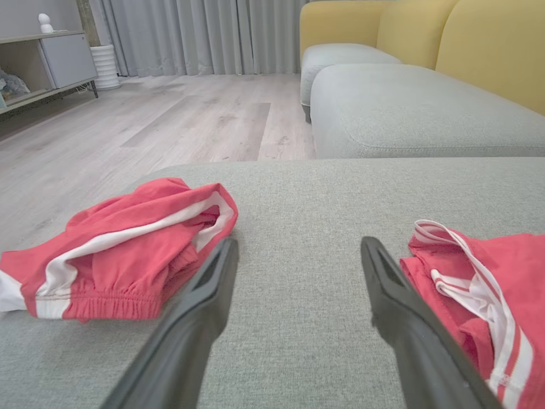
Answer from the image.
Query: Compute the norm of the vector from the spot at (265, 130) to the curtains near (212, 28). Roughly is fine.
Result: 224 centimetres
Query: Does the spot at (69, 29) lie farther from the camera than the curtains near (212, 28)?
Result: no
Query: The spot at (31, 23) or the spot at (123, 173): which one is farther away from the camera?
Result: the spot at (31, 23)
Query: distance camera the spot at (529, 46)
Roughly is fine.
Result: 85 centimetres
